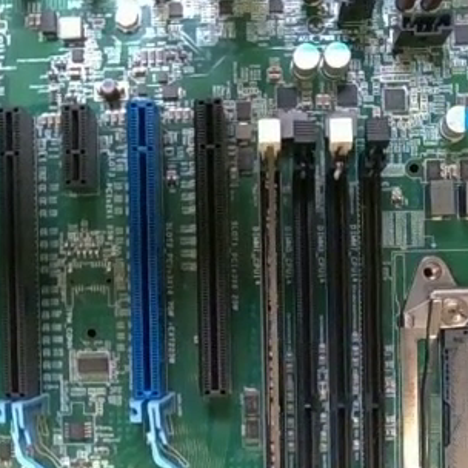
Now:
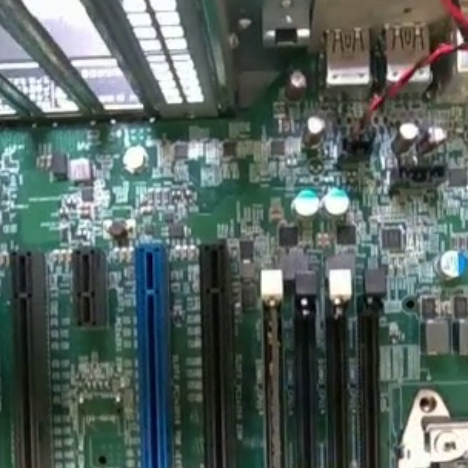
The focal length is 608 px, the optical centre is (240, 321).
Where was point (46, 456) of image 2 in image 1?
[33, 328]
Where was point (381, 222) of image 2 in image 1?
[383, 82]
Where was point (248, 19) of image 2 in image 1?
out of view
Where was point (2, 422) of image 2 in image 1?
out of view
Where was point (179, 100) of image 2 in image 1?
out of view
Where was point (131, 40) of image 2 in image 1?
out of view
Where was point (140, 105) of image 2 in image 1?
out of view
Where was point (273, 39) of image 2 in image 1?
out of view
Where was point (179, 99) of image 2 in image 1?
out of view
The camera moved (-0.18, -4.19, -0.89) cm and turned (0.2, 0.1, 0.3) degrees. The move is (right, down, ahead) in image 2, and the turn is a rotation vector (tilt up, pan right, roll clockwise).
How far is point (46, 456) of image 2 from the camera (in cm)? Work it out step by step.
Same point in image 1: (33, 328)
Lens distortion: small
With the camera's turn undone = (33, 328) rotated by (-0.2, -0.1, -0.3) degrees = (32, 331)
Disparity in y = 331 - 456 = -125 px
Pixels from centre = 331 - 321 = 10 px
Depth = (focal length × move down - pixels from centre × move ahead) / disparity = (608 × (-4.19) - 10 × (-0.89)) / (-125) = (-2547.52 - (-8.9)) / (-125) = -2538.62 / (-125) = 20.3 cm
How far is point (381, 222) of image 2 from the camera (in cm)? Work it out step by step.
Same point in image 1: (383, 82)
Lens distortion: small
With the camera's turn undone = (383, 82) rotated by (-0.2, -0.1, -0.3) degrees = (380, 84)
Disparity in y = 84 - 222 = -138 px
Pixels from centre = 84 - 321 = -237 px
Depth = (focal length × move down - pixels from centre × move ahead) / disparity = (608 × (-4.19) - (-237) × (-0.89)) / (-138) = (-2547.52 - 210.93) / (-138) = -2758.45 / (-138) = 20.0 cm
